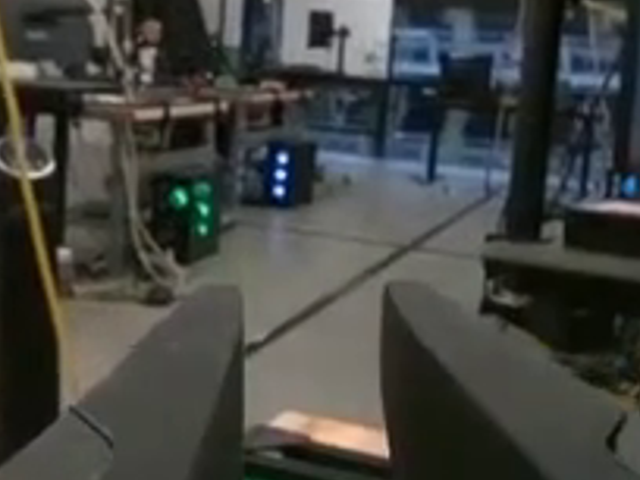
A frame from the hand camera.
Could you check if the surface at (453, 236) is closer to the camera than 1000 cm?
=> Yep.
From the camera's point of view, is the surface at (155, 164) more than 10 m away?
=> Nope.
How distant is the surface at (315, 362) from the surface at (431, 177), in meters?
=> 2.702
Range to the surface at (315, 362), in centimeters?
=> 421.1
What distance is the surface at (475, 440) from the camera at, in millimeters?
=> 82
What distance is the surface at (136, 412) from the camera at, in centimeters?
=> 7.4
